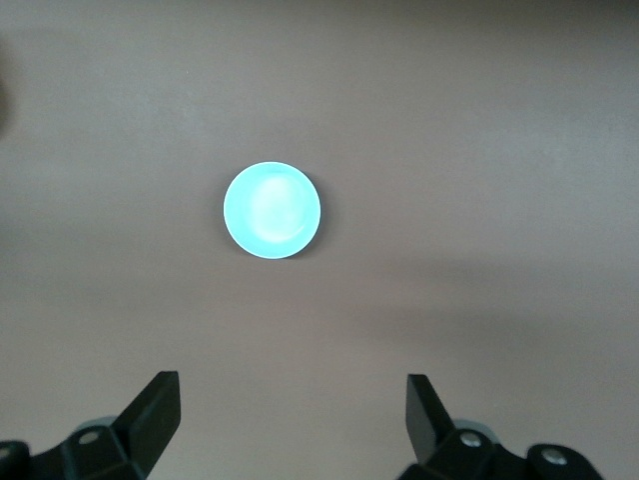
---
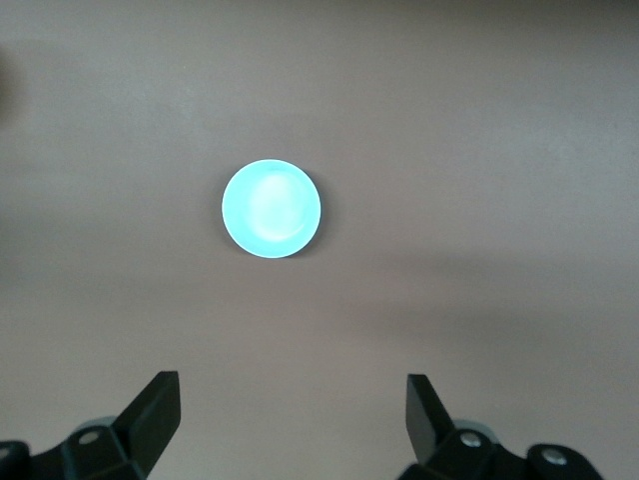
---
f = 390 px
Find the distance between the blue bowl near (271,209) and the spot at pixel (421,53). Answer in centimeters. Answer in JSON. {"estimate_cm": 26.9}
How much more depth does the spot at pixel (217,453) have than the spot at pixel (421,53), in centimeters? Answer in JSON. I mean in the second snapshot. {"estimate_cm": 10.2}
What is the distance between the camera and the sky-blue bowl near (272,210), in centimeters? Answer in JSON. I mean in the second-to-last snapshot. {"estimate_cm": 51.4}
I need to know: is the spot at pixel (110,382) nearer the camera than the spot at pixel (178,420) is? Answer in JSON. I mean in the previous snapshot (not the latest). {"estimate": false}
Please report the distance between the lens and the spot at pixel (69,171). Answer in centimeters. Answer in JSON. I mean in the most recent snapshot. {"estimate_cm": 50.7}
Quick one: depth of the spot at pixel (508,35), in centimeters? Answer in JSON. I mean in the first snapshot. {"estimate_cm": 47.7}
